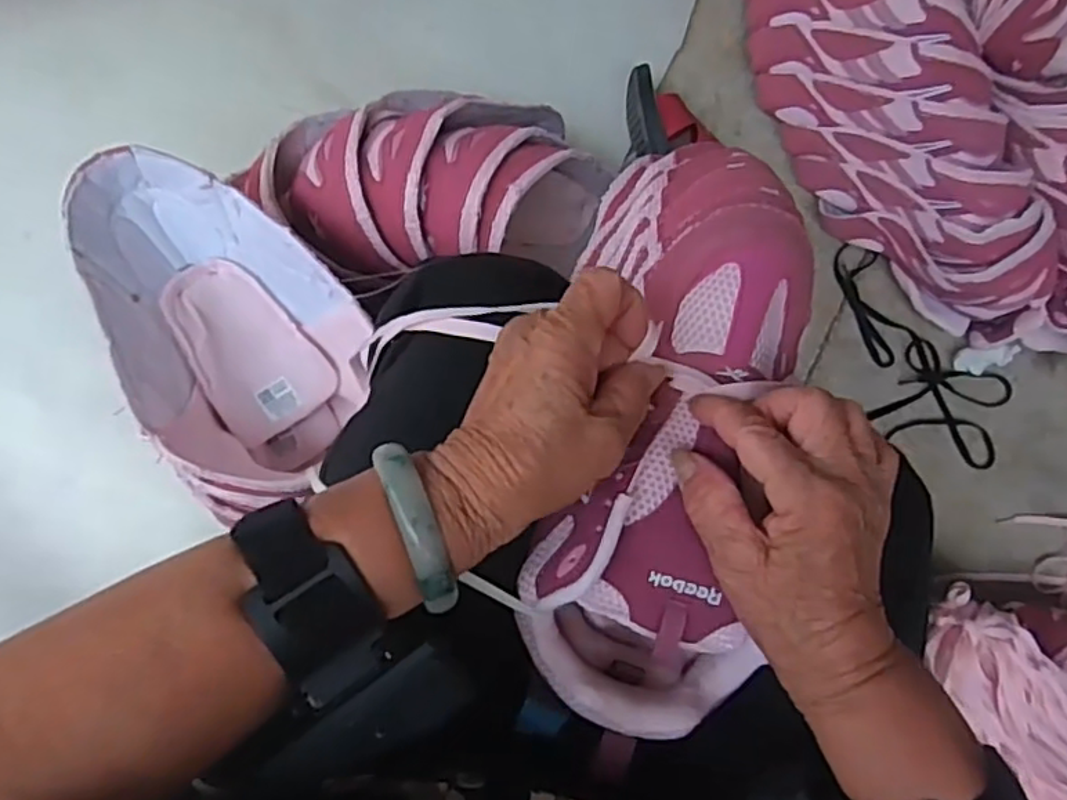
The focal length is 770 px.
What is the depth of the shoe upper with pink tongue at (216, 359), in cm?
54.3
